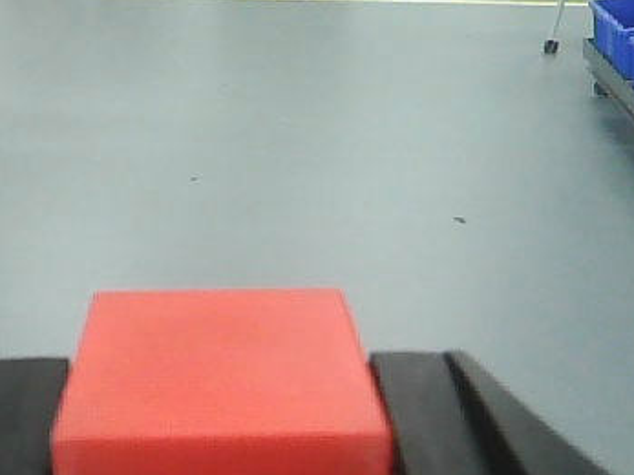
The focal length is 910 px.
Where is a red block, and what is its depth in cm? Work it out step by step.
Location: (223, 443)
Edge pixels: (53, 464), (390, 464)
Size in the image = 390 − 53 = 337 px
Actual size ≈ 3.4 cm
Distance from the camera = focal length × actual size / size in the image = 910 × 3.4 / 337 = 9.2 cm
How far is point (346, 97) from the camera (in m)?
3.021
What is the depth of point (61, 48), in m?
3.544
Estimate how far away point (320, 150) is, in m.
2.631
